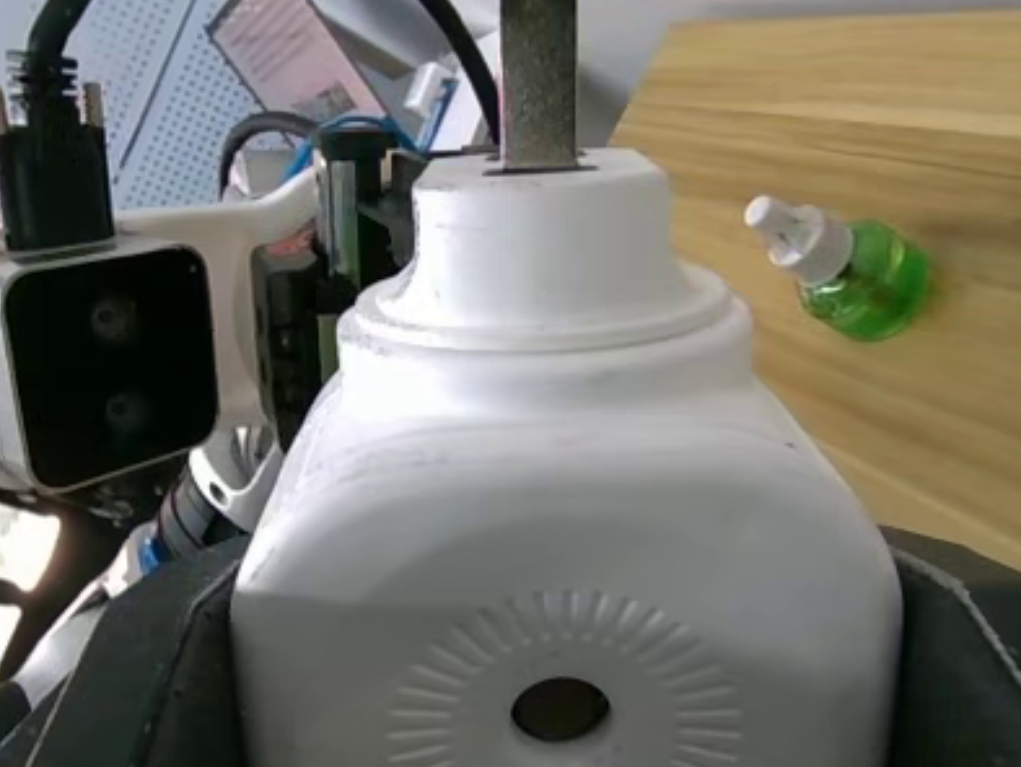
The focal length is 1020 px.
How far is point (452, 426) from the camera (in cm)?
7.8
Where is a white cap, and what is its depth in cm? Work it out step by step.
Pixel: (807, 239)
Edges: (750, 202), (844, 267)
Span in pixels = sqrt((844 - 750)^2 + (267 - 202)^2) = 114 px
Actual span: about 4.6 cm
Distance = focal length * actual span / span in pixels = 1020 * 4.6 / 114 = 41.2 cm
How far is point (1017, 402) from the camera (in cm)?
34.9
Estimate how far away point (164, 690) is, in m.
0.071
